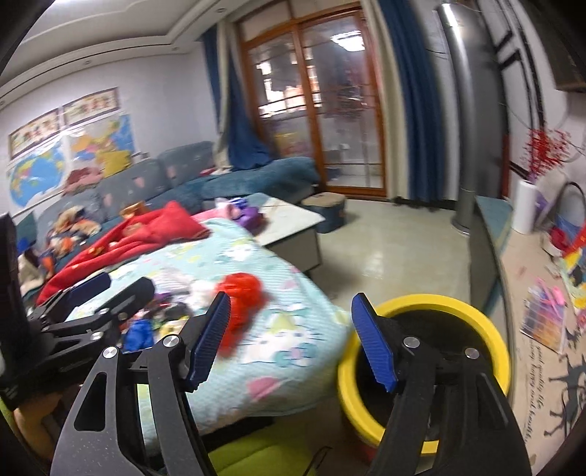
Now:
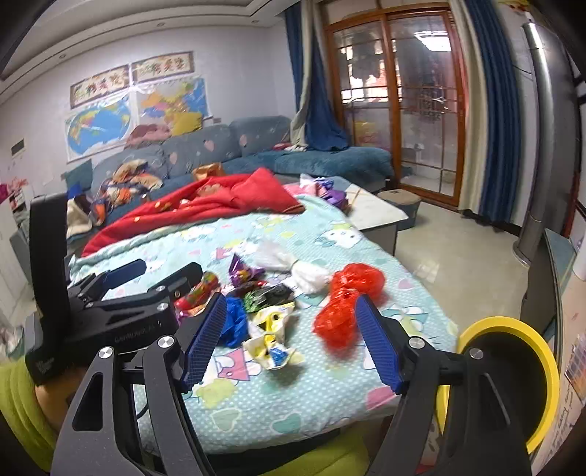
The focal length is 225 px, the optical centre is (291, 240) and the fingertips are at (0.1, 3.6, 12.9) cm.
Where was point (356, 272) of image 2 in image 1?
[232, 282]
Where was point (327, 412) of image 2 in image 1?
[216, 403]
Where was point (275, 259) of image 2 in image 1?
[176, 282]
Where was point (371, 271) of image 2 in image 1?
[246, 278]
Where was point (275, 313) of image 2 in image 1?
[171, 327]
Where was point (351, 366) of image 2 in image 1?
[229, 362]
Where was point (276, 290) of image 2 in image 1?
[172, 308]
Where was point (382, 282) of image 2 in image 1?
[258, 286]
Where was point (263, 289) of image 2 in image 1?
[164, 309]
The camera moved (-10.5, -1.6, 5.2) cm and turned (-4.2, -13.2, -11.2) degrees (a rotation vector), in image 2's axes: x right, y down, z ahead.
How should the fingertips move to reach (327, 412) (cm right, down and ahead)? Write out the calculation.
Same point in image 1: (216, 403)
Lens distortion: too large to triangulate
Depth by eye ≈ 17.0 cm
Right of the camera ≈ 3.5 cm
Down from the camera ≈ 16.8 cm
Offset = (right, down, depth) - fingertips = (3.5, 16.8, 17.0) - (0.1, 3.6, 12.9) = (3.4, 13.2, 4.1) cm
Would the fingertips close on that exact spot? no
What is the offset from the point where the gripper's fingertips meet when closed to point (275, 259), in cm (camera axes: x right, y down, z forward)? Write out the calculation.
Same point in image 1: (176, 282)
Lens distortion: too large to triangulate
Depth by eye ≈ 37.7 cm
Right of the camera = (x - centre x) * depth / focal length = (275 - 291) * 37.7 / 225 = -2.7 cm
Down from the camera = (y - centre y) * depth / focal length = (259 - 240) * 37.7 / 225 = 3.2 cm
Offset = (right, down, depth) - fingertips = (-2.7, 3.2, 37.7) - (0.1, 3.6, 12.9) = (-2.8, -0.4, 24.8) cm
Would the fingertips close on that exact spot? no
